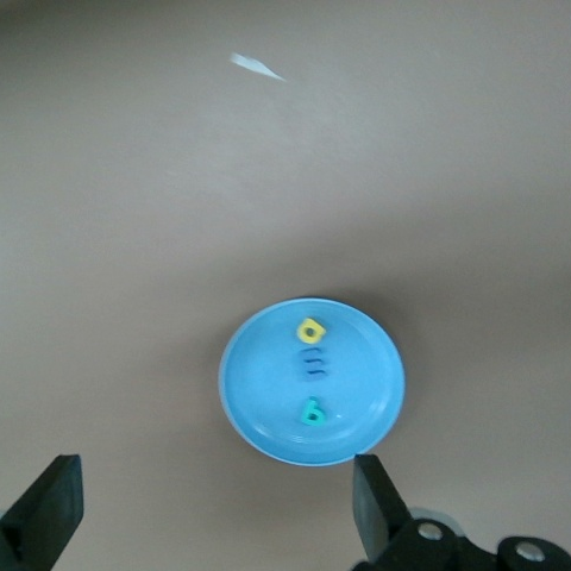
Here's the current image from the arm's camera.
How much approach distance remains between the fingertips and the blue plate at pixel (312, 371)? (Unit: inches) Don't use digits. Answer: fourteen inches
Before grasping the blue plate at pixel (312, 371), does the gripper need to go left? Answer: no
